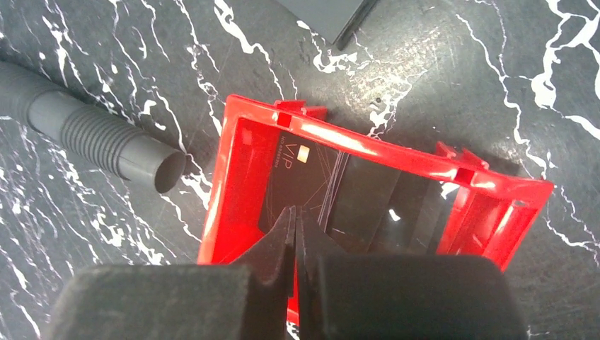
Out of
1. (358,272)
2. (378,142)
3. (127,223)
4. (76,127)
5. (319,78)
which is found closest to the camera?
(358,272)

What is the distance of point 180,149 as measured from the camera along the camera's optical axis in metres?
0.27

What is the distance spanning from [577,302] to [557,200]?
73 millimetres

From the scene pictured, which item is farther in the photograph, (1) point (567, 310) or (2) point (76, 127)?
(2) point (76, 127)

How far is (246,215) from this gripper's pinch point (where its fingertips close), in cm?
9.1

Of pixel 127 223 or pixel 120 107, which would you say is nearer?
pixel 120 107

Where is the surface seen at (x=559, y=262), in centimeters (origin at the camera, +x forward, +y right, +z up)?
(20.3, 17.3, -6.0)

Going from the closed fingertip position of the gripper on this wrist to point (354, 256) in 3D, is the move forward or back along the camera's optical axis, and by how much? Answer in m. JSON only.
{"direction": "back", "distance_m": 0.115}

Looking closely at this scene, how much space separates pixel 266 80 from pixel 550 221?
0.719 feet

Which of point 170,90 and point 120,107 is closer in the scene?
point 170,90

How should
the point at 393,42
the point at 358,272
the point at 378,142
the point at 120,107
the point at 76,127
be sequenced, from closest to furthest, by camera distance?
the point at 358,272, the point at 378,142, the point at 393,42, the point at 76,127, the point at 120,107

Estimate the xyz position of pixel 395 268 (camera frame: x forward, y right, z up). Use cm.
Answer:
(3.3, 1.0, -1.0)

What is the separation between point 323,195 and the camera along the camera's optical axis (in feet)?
0.78

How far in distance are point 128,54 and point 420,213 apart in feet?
0.91

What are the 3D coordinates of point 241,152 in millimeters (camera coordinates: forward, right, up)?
(188, -36, 13)

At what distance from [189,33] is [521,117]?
0.815ft

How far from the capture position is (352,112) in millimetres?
222

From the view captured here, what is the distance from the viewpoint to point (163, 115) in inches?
10.70

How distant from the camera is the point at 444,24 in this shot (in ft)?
0.63

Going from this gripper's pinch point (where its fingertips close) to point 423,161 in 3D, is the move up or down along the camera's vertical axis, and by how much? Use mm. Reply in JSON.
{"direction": "up", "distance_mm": 25}

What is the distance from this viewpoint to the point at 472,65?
19.2 centimetres

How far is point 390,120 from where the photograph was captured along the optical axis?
0.705 feet

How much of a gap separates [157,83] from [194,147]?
6.4cm

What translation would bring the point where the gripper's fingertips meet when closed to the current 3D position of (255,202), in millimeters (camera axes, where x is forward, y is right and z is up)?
(90, -33, -4)

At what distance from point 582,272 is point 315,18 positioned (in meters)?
0.24

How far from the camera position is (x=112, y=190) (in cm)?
31.1

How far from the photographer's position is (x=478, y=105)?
197 millimetres
